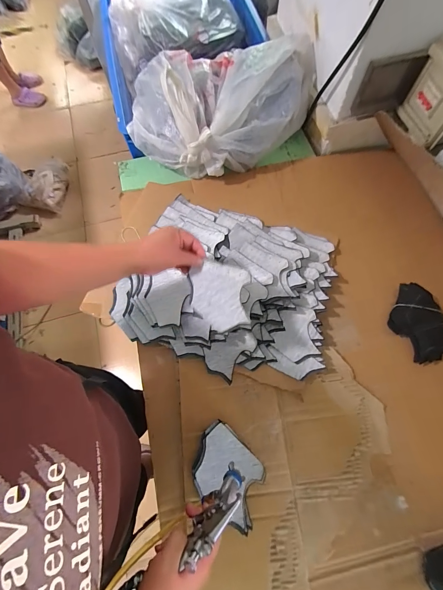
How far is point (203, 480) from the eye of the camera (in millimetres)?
462

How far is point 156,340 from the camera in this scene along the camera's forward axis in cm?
58.0

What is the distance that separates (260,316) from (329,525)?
34.9cm

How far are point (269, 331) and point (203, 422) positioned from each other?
20.4cm

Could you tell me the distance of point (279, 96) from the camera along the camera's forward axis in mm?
663

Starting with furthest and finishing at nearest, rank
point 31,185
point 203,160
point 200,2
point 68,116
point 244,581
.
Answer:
1. point 68,116
2. point 31,185
3. point 200,2
4. point 203,160
5. point 244,581

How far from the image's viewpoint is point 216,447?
0.48m

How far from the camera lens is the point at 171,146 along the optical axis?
678mm

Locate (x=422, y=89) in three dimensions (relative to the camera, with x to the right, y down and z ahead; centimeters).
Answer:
(42.1, -42.9, 60.5)

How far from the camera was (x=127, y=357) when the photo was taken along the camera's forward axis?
1.37 metres

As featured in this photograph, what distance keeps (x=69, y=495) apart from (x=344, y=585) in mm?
457

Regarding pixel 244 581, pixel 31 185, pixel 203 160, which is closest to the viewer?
pixel 244 581

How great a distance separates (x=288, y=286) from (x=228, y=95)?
1.509 ft

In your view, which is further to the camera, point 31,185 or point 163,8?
point 31,185

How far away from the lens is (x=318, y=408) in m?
0.52

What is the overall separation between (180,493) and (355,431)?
1.051ft

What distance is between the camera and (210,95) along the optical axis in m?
0.71

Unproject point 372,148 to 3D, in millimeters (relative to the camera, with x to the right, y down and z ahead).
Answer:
(415, -404, 797)

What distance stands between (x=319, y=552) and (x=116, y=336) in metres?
1.15

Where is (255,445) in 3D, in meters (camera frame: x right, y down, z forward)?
(0.060, 0.263, 0.506)

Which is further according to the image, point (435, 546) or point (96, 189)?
point (96, 189)

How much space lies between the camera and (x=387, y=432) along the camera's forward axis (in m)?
0.50

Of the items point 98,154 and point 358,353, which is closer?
point 358,353
